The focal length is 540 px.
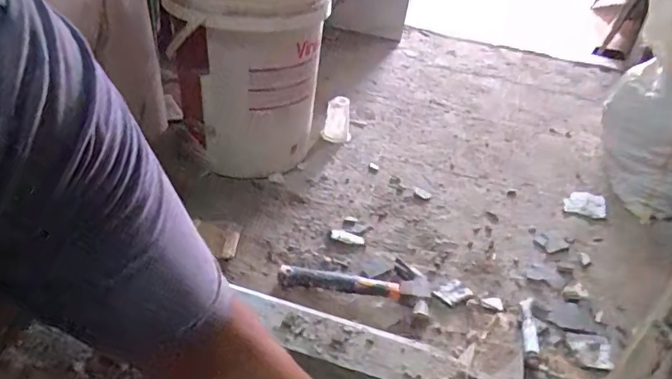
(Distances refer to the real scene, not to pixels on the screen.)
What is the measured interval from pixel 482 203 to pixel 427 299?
353mm

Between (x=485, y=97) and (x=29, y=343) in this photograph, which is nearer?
(x=29, y=343)

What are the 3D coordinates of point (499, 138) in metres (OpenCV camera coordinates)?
(0.409, -0.127, 1.338)

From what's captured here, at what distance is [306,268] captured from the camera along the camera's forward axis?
34.98 inches

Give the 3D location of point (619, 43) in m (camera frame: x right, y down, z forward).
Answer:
(1.349, -0.692, 2.545)

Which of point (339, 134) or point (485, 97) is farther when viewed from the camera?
point (485, 97)

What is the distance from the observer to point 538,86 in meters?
1.652

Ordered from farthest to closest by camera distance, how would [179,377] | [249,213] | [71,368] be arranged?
[249,213] > [71,368] > [179,377]

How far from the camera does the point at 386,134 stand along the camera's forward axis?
134.7cm

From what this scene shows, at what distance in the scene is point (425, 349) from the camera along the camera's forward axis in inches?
25.33

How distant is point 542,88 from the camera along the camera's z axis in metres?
1.638

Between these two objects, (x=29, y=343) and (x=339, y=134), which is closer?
(x=29, y=343)

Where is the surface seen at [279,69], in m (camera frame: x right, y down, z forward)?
(-0.103, -0.219, 0.978)

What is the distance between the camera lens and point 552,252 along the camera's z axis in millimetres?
1016

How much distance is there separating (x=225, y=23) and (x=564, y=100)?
1071 millimetres

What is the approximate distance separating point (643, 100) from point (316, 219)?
72.9 centimetres

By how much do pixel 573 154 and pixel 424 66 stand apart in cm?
58.5

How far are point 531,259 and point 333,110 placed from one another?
1.795 feet

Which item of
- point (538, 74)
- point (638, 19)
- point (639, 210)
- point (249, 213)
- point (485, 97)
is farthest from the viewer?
point (638, 19)

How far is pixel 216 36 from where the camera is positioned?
3.126ft

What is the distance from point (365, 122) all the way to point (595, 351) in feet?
2.535

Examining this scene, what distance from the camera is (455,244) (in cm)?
100.4

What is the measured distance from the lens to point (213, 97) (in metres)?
1.010
